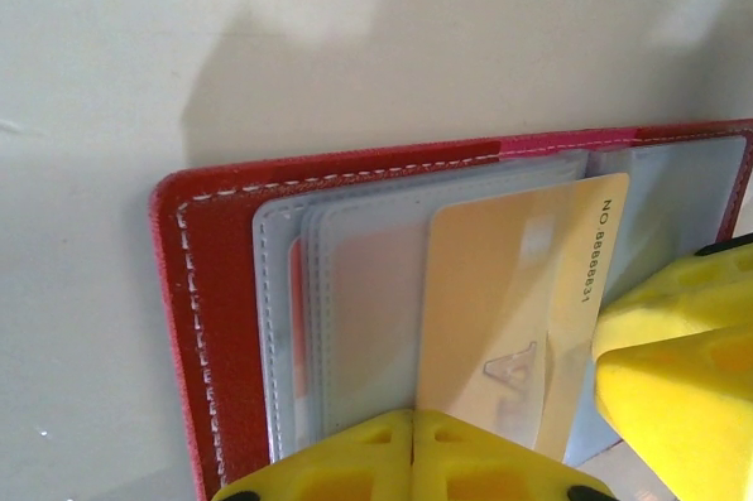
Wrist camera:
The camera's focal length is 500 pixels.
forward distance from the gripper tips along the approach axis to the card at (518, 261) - 0.017 m
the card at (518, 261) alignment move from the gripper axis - right 0.020 m and up 0.028 m
